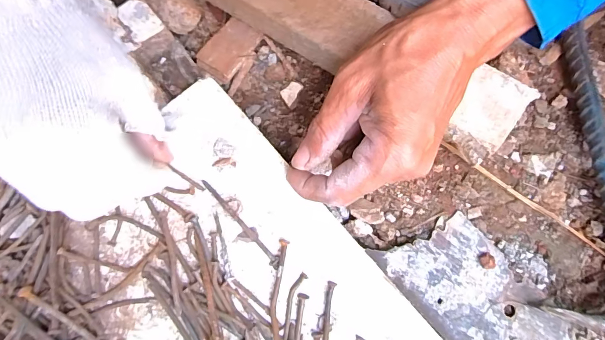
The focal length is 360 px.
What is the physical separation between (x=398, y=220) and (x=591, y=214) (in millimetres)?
157

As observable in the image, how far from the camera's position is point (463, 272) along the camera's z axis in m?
0.278

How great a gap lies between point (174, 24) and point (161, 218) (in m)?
0.176

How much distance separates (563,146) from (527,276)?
118 mm

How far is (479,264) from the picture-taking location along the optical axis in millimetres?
279

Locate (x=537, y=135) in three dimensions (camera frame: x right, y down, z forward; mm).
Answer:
(205, -30, 313)

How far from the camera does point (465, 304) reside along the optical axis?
0.887ft

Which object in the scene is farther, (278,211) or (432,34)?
(278,211)

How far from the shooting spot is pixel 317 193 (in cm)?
21.9

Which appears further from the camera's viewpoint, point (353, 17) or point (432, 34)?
point (353, 17)

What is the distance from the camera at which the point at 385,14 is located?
28.3 cm

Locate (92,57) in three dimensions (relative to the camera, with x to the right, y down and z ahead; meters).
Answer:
(-0.113, -0.060, 0.192)

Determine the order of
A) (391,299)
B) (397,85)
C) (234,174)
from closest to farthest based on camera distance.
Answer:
1. (397,85)
2. (391,299)
3. (234,174)

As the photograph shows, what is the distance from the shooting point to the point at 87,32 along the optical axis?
195 mm

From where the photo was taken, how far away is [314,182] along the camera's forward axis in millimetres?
223

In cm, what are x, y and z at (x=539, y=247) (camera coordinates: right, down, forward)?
(19.1, 6.2, 28.8)

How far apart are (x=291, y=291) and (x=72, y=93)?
0.568ft

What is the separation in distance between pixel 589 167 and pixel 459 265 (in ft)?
0.476

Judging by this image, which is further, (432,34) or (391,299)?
(391,299)

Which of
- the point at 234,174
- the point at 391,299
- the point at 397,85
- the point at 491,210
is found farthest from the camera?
the point at 491,210

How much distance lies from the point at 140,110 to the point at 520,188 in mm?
297

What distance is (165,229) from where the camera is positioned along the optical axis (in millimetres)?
248

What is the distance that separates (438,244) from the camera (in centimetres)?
28.1
